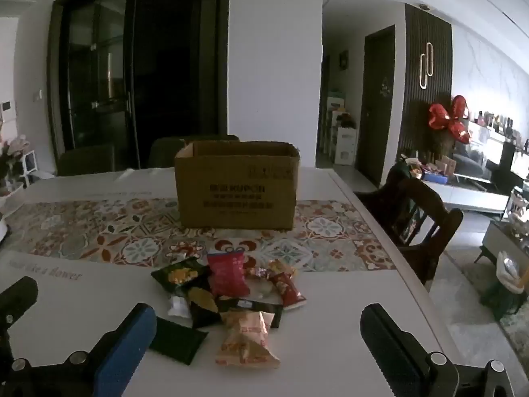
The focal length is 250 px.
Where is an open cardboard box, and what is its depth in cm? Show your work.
Position in the image: (237, 195)
Edges: (175, 183), (297, 186)
Span in the image = sqrt((297 - 175)^2 + (186 - 183)^2) = 122 px
True span ≈ 22.8 cm
Distance = focal length * true span / span in the image = 250 * 22.8 / 122 = 46.7 cm
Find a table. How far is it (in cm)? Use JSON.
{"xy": [295, 393], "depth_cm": 21.8}
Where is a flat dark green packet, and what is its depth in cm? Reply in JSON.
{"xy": [176, 340], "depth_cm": 26.4}
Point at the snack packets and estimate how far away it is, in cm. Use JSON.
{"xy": [230, 291], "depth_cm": 33.6}
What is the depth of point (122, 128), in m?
1.587
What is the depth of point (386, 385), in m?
0.214
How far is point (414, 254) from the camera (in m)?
0.503
